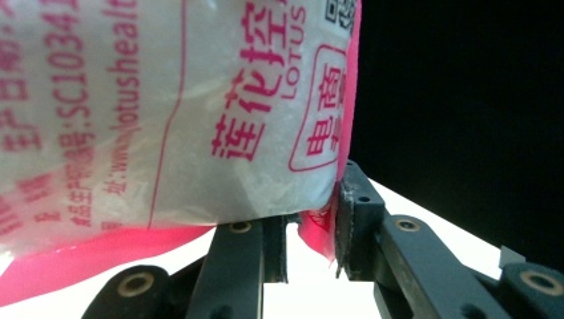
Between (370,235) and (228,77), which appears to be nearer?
(228,77)

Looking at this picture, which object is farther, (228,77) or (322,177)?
(322,177)

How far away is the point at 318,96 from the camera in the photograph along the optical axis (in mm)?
65

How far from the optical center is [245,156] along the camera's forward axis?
0.066 meters

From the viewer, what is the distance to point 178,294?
6.3cm

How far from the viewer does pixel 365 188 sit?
83mm

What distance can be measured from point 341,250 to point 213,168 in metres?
0.045

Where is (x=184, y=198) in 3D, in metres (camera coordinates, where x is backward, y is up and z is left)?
(-0.068, -0.009, 0.023)

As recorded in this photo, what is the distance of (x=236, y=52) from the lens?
0.179 feet

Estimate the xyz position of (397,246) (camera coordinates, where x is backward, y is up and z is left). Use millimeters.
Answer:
(-65, -20, -26)

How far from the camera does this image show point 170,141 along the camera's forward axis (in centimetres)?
6.1

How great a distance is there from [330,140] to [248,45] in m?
0.031

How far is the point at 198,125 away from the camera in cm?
6.0

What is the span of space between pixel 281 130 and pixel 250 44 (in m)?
0.020

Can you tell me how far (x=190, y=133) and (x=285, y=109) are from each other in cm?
2.1

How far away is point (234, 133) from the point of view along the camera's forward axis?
6.3 centimetres

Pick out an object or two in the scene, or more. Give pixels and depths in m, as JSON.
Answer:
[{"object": "sealed white bag", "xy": [173, 113], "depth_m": 0.058}]
